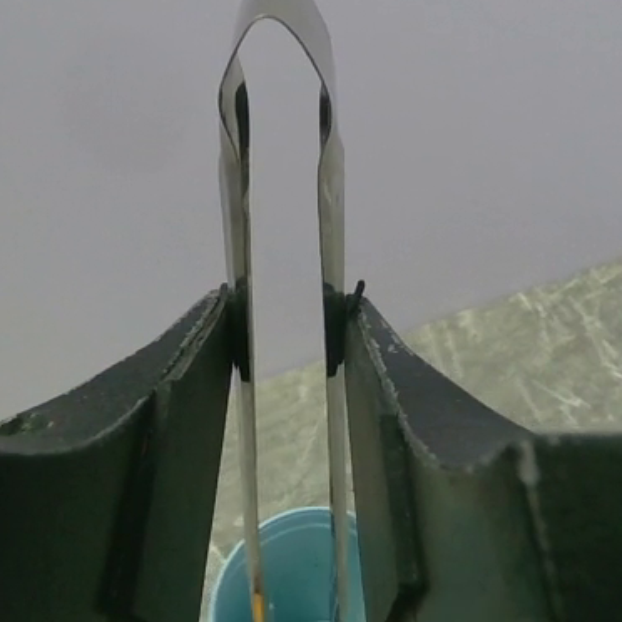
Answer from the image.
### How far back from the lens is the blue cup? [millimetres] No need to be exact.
The camera is 365 mm from the blue cup.

